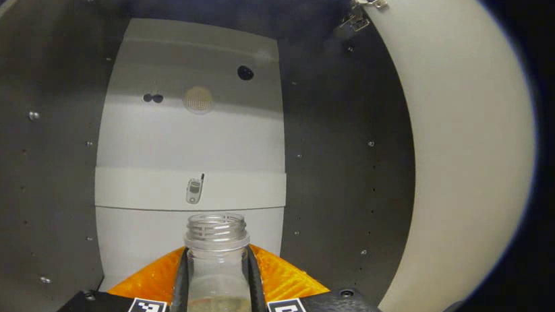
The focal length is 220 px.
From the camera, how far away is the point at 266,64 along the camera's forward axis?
40.5 centimetres

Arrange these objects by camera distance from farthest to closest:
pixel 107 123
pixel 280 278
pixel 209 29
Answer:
1. pixel 209 29
2. pixel 107 123
3. pixel 280 278

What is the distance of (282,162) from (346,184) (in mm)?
156

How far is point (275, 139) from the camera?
399 mm

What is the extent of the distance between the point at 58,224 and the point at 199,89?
312 millimetres

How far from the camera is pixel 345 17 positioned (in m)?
0.24

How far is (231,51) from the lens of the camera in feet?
1.21

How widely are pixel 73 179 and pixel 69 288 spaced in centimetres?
14.6

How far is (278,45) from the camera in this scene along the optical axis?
42.1 cm

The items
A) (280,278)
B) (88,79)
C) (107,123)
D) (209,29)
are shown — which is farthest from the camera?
(209,29)

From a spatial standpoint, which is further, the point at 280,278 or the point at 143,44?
the point at 143,44

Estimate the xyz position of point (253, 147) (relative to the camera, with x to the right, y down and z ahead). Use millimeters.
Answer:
(-42, -17, 375)

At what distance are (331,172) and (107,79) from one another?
0.38 metres

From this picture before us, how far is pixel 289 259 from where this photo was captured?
36.4cm

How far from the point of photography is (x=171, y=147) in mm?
304

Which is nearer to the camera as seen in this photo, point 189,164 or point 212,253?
point 212,253

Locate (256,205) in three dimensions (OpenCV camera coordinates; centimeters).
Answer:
(-3.4, 9.9, 36.8)

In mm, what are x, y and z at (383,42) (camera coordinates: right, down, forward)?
(134, -144, 198)

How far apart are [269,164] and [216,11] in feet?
1.11

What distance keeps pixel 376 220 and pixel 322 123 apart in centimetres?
17.4

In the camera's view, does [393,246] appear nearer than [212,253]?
No

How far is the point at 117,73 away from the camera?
261mm

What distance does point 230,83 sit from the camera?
1.193 ft
